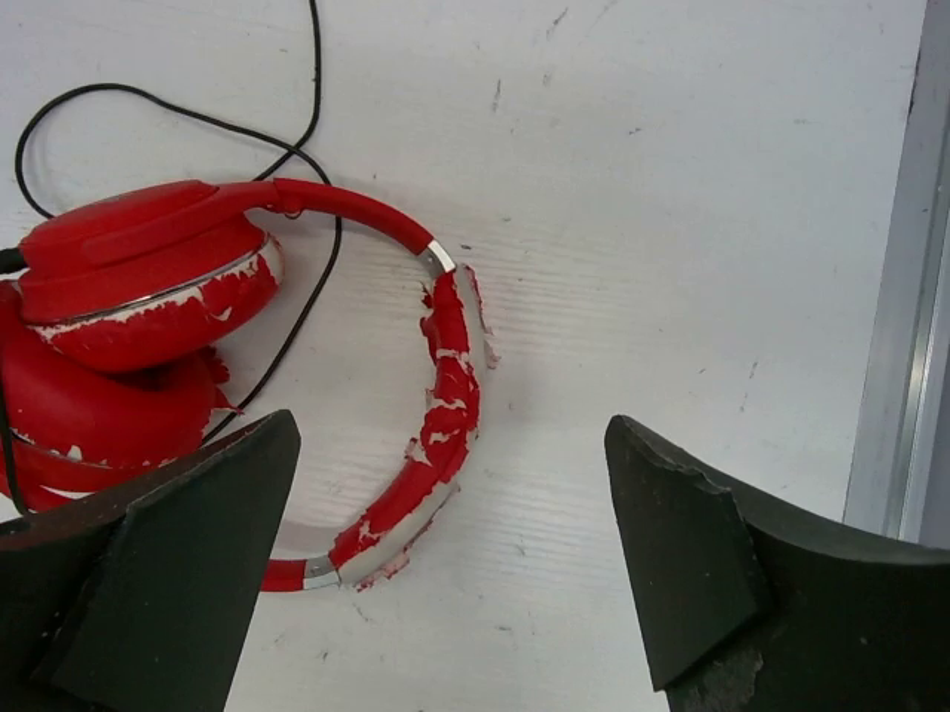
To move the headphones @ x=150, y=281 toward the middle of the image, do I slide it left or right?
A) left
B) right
B
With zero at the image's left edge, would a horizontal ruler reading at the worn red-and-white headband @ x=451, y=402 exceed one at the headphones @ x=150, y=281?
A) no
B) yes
B
